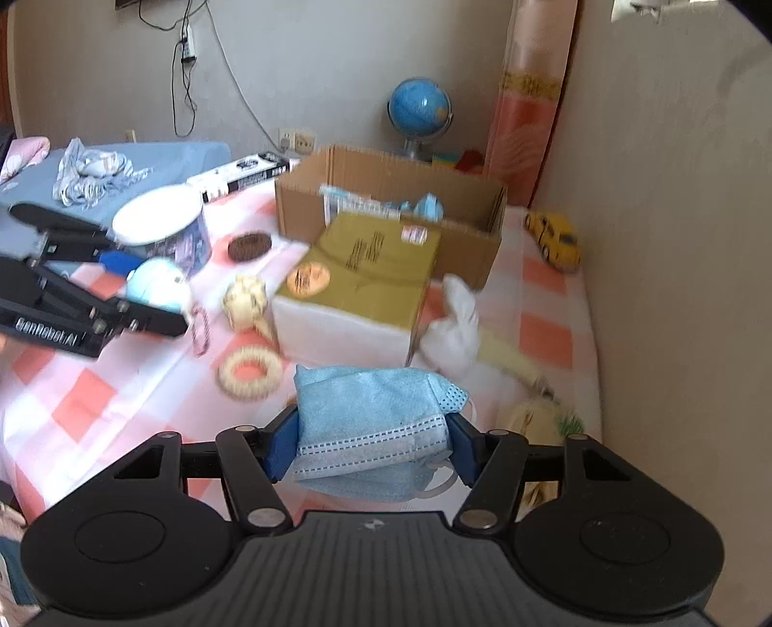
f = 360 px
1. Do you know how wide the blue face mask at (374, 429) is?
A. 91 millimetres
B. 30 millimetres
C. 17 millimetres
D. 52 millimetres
D.
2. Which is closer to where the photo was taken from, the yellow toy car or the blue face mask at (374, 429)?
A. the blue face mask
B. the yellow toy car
A.
